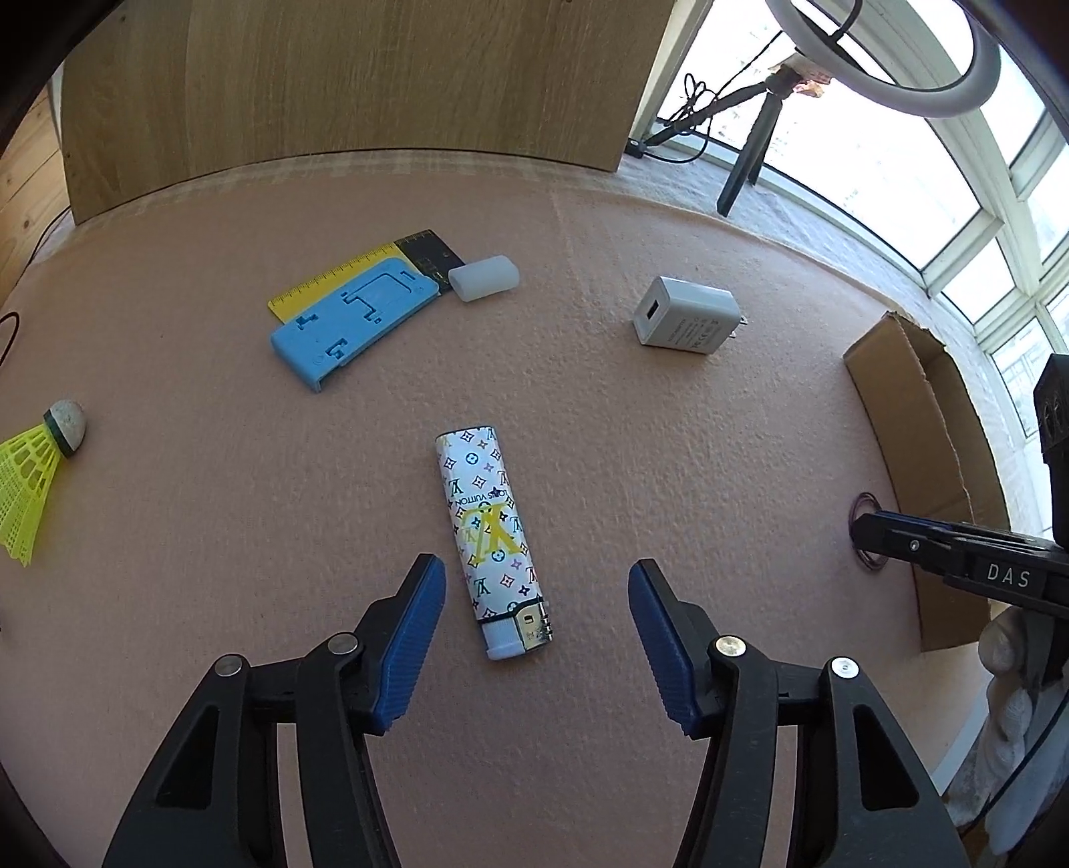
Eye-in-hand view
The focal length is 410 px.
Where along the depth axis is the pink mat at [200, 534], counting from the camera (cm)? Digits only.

11.5

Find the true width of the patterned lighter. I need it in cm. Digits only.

2.3

